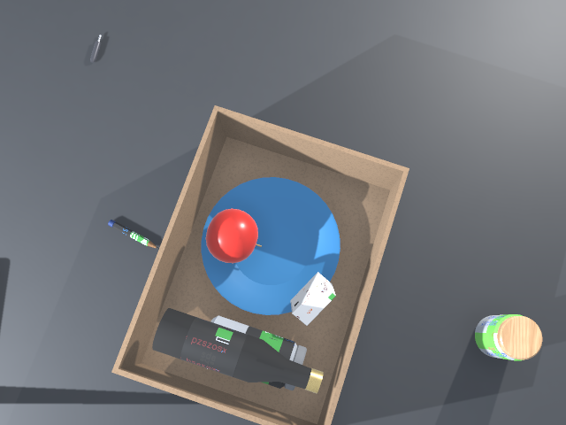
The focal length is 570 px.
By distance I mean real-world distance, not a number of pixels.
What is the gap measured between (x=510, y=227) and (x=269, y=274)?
402 mm

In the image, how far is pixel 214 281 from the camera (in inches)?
35.17

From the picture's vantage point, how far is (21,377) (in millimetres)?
894

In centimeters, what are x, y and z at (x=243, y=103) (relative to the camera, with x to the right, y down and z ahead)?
(-6.7, -18.5, 97.4)

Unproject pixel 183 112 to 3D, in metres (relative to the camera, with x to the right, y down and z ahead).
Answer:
(-0.168, -0.168, 0.973)

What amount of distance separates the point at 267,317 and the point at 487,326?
33.4 centimetres

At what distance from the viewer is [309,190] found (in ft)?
3.009

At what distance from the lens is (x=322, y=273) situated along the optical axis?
89.7cm

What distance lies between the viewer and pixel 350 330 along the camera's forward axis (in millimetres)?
830

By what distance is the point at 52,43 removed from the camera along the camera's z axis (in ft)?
3.287

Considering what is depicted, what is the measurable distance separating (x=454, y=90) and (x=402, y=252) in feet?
0.972

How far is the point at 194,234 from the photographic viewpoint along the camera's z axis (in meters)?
0.929

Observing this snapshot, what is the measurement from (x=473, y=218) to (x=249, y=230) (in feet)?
1.215

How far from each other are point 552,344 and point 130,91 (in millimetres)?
804

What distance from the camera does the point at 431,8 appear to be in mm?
1002

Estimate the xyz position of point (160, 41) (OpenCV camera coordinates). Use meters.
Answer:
(-0.212, -0.296, 0.999)

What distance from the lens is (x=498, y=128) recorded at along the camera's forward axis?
957 mm

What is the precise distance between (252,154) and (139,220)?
0.214 meters
